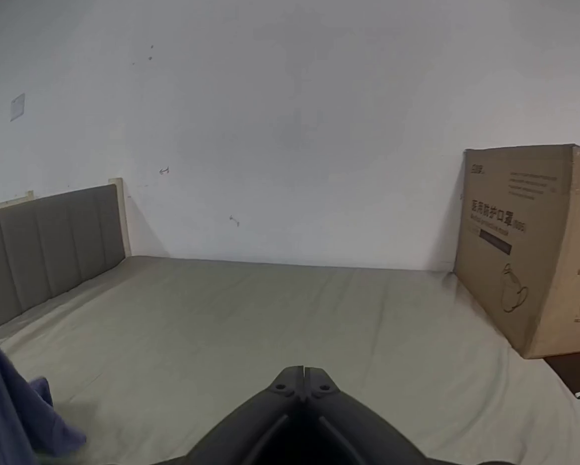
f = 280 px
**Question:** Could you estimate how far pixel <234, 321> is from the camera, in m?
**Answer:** ~0.706 m.

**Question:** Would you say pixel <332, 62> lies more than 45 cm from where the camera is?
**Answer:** Yes.

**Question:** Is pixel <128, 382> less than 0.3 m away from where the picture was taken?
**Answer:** No.

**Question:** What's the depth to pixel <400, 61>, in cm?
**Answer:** ~91.0 cm.

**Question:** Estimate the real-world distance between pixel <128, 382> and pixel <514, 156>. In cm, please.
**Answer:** ~107.6 cm.

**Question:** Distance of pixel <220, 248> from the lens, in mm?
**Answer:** ~1212 mm.

